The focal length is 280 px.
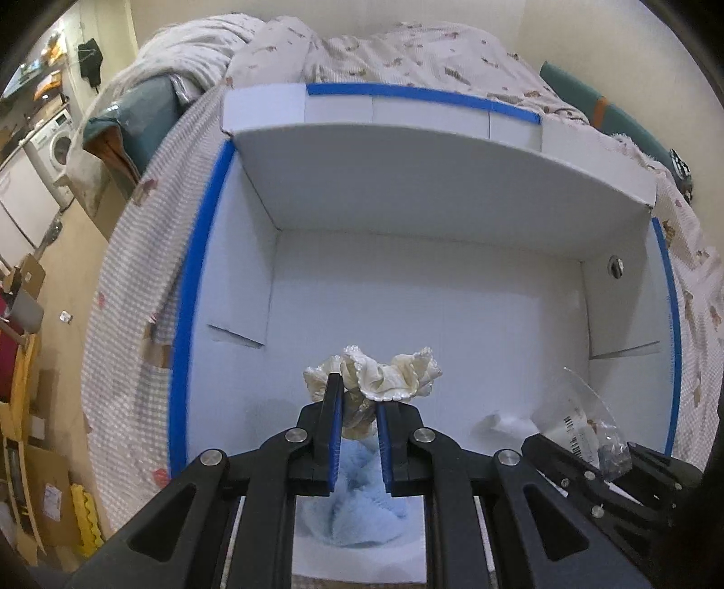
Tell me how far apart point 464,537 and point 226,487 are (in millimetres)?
62

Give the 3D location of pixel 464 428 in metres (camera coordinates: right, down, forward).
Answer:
(0.088, 0.100, 0.205)

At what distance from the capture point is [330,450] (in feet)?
0.24

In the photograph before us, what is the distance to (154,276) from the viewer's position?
25.0 cm

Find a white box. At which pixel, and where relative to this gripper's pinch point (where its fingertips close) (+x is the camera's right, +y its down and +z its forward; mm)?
(453, 190), offset (67, -118, 46)

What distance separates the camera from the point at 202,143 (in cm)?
30.6

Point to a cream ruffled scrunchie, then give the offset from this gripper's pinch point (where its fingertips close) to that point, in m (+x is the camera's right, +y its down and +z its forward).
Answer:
(389, 378), offset (0.012, -0.008, -0.026)

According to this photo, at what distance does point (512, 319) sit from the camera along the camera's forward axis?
230 millimetres

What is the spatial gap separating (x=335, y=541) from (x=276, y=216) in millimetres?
240

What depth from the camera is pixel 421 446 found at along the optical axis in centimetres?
7.3

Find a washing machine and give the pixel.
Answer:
(54, 145)

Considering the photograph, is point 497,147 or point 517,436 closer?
point 497,147

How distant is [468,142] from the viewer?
0.432ft

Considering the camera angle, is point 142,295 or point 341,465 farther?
point 142,295

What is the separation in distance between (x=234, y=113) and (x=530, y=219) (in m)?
0.24

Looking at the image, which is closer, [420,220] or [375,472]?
[375,472]

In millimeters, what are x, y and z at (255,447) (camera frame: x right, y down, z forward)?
(-86, 115, 199)

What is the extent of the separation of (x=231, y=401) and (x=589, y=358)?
0.33 m

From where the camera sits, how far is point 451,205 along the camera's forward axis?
0.20m

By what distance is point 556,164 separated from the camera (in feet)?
0.42
